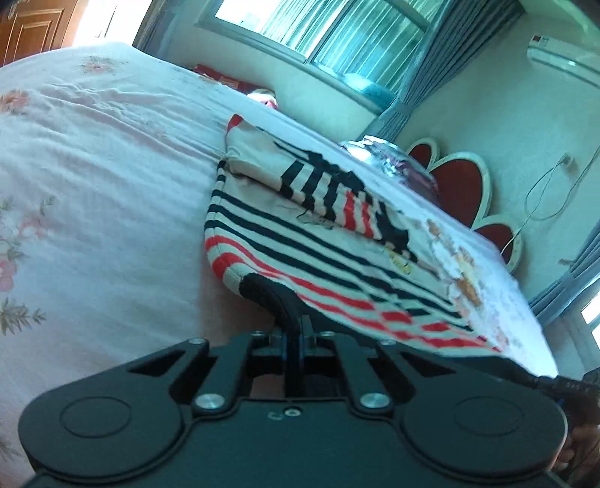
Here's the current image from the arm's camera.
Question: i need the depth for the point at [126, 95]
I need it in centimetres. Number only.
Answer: 33.2

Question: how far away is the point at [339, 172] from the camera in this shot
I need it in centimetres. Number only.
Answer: 58.5

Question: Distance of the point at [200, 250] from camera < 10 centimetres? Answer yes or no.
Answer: no

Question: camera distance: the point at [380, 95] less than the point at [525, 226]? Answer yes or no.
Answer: no

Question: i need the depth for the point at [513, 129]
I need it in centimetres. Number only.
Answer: 136.5

